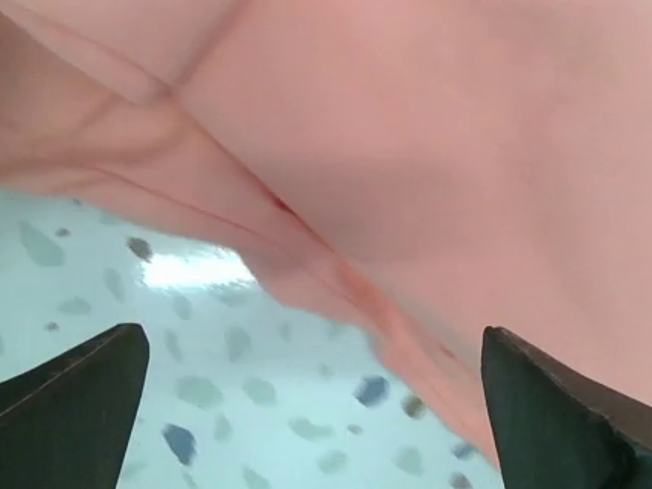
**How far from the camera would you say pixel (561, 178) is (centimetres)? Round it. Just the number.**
23

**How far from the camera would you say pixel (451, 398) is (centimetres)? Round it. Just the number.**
26

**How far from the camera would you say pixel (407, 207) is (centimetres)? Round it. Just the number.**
23

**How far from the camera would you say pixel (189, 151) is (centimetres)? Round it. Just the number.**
23

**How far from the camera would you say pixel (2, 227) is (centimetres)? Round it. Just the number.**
24

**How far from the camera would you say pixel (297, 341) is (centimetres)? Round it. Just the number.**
25

